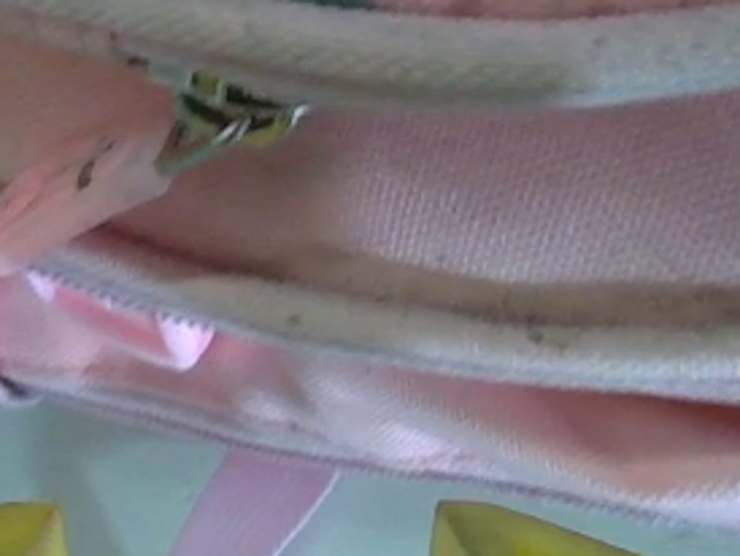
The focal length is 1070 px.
Does the camera see the surface at [195, 484] from a shorter distance than the surface at [190, 31]?
No
Pick the nearer of the surface at [252, 290] and the surface at [436, 49]. Reply in plain English.
Closer: the surface at [436, 49]
Tell me which of the surface at [117, 265] and the surface at [147, 379] sits nearer to the lens. Reply in plain English.
The surface at [117, 265] is closer.
camera to the surface at [255, 317] distance pls
(in cm) Reply in plain English.
The depth is 12.5 cm.
Judging from the image, how far is the surface at [436, 49] from the surface at [147, 379]? (in cm) Reply in plain English.
It's about 10.0 cm.
